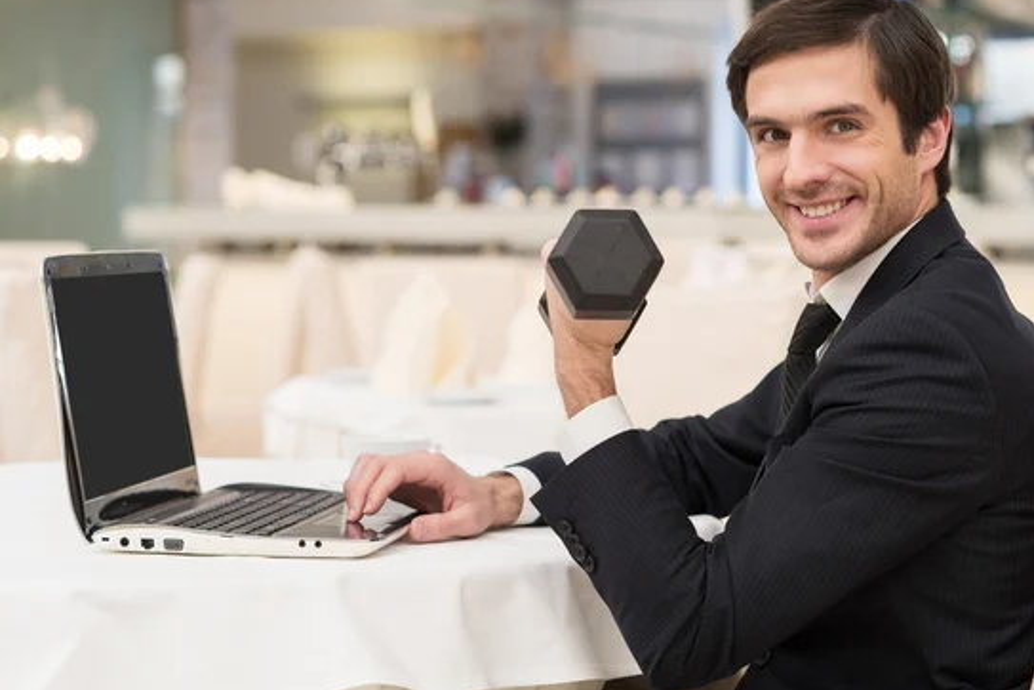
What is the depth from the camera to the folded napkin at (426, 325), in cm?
374.6
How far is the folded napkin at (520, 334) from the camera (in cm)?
419.5
